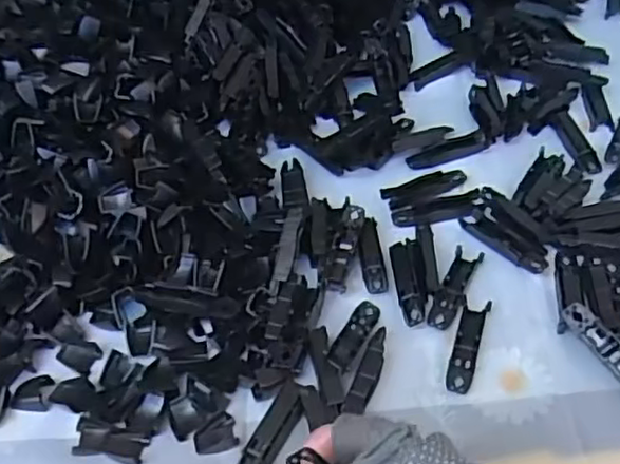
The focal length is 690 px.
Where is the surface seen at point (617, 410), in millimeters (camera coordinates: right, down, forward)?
(169, 99, 373)

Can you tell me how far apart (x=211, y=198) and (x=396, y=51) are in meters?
0.236

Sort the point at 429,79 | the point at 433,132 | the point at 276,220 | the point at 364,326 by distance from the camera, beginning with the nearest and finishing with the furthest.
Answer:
the point at 364,326 < the point at 276,220 < the point at 433,132 < the point at 429,79

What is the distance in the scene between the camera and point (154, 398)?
0.395m

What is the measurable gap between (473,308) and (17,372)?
275 millimetres

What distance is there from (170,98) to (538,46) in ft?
1.061

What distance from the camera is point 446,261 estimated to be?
0.446 m

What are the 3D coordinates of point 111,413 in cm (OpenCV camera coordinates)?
(-11.1, 10.2, 39.3)

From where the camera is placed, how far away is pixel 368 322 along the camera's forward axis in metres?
0.417

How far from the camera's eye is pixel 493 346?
409 mm

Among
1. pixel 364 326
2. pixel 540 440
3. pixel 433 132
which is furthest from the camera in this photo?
pixel 433 132

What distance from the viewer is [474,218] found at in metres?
0.471

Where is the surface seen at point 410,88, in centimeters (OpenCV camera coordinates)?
(8.6, -12.3, 58.7)

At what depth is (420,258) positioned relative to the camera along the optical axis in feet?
1.445

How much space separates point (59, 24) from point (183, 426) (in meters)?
0.337

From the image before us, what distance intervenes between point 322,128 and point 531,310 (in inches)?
9.10

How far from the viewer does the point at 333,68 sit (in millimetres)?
563

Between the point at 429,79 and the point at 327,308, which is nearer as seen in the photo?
the point at 327,308

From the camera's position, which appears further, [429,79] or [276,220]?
[429,79]

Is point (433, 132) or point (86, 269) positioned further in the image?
point (433, 132)

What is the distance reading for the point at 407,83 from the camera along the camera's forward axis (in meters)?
0.584

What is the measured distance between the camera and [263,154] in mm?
540

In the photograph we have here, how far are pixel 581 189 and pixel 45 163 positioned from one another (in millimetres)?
382
